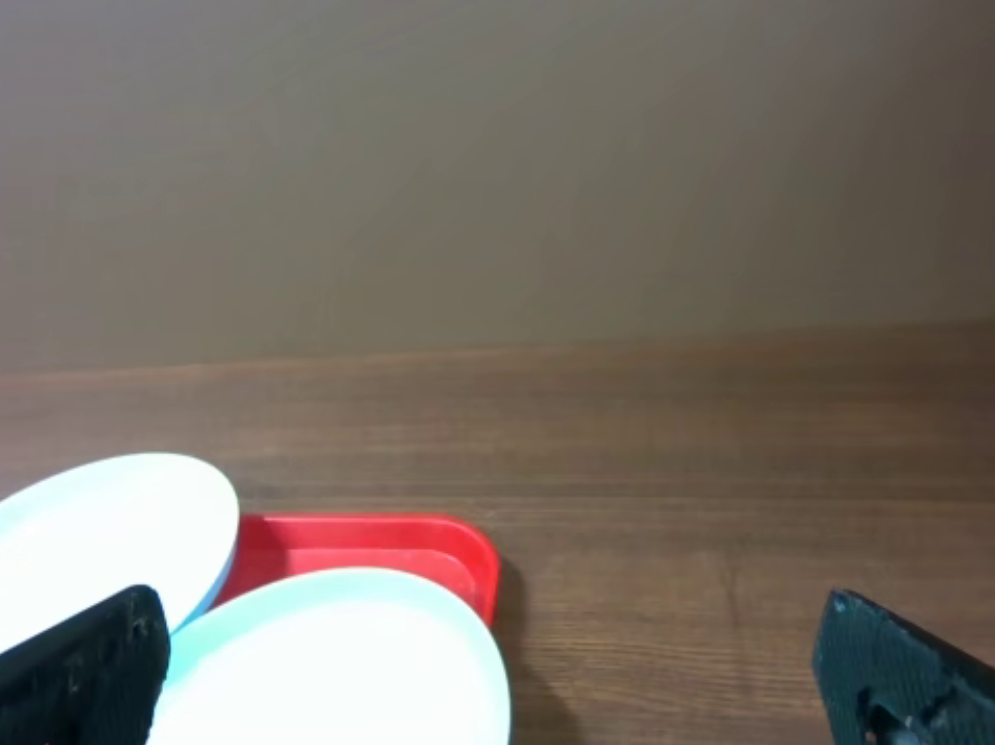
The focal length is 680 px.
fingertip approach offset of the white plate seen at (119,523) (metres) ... 0.27
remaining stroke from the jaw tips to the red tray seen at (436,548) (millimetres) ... 236
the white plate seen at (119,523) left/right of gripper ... left
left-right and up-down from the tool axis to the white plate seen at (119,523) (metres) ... 0.23 left, then 0.19 down
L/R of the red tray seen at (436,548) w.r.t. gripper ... left
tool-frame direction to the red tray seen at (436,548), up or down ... down
